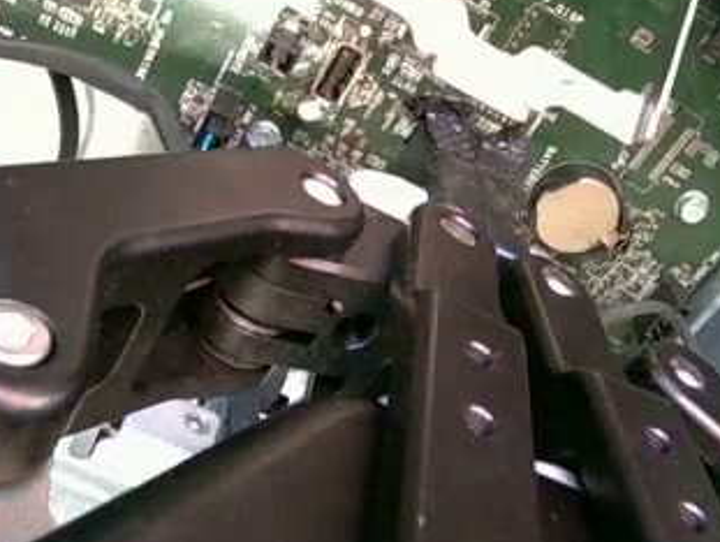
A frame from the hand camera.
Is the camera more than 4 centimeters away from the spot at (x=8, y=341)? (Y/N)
Y
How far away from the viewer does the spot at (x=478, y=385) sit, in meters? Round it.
0.09 meters
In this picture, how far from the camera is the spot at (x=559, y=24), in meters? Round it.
0.19 meters
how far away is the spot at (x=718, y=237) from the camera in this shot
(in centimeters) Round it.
22 centimeters
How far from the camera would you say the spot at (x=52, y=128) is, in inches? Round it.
9 inches
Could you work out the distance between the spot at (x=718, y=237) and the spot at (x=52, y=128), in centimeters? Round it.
16 centimeters
